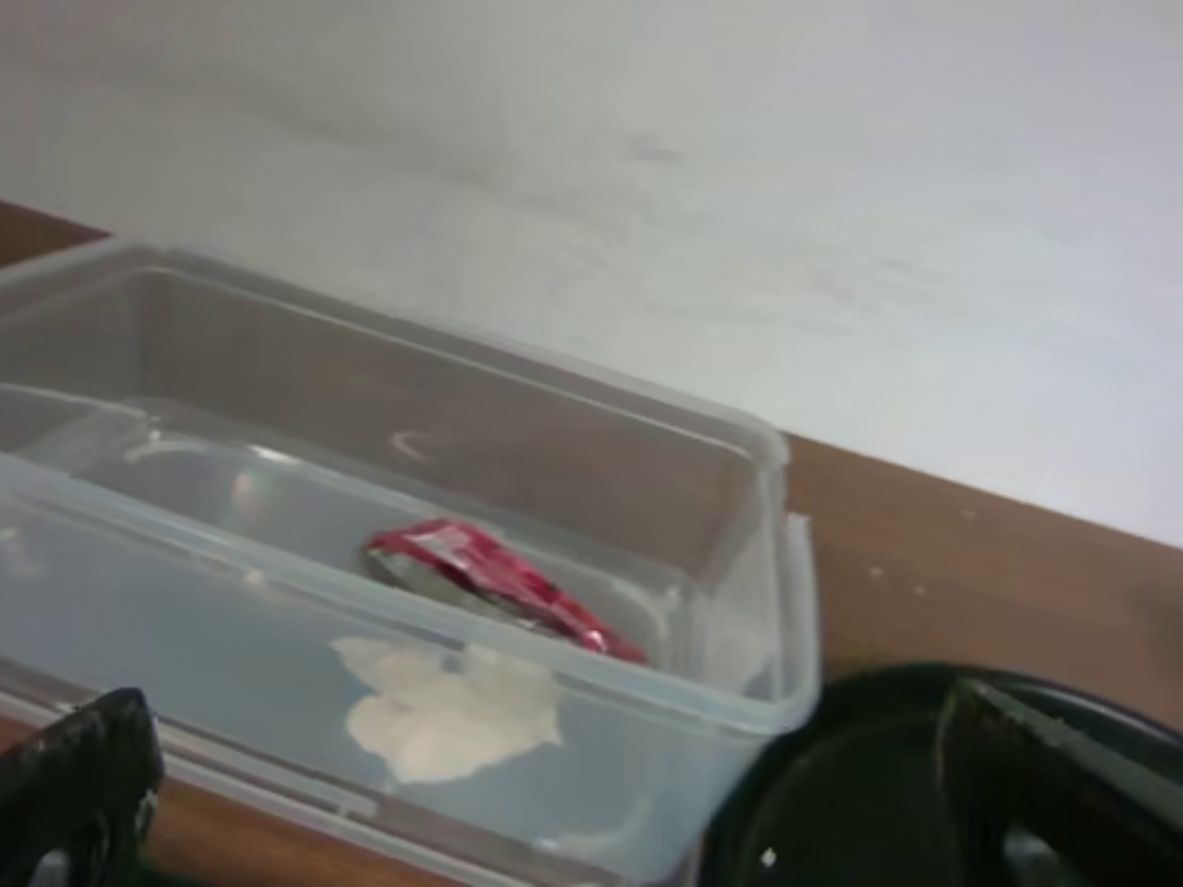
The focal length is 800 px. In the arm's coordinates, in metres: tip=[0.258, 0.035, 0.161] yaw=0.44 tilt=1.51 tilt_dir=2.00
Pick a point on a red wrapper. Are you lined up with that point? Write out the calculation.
Red wrapper: at (439, 543)
Going straight down, the gripper lands: below the image
Offset right in the image ~ -0.016 m
Offset up in the image ~ 0.247 m
Image right, in the arm's axes = (cos(yaw), sin(yaw)) = (cos(0.44), sin(0.44)) = (0.905, 0.426)
Image up, in the arm's axes = (-sin(yaw), cos(yaw)) = (-0.426, 0.905)
Move = offset right * image right + offset up * image up = -0.016 * (0.905, 0.426) + 0.247 * (-0.426, 0.905) = (-0.120, 0.217) m
Goal = tip + move = (0.258, 0.035) + (-0.120, 0.217) = (0.138, 0.252) m
Length of the move = sqrt((-0.120)**2 + 0.217**2) = 0.248 m
Lined up (within 0.02 m)? 0.248 >= 0.02, so no
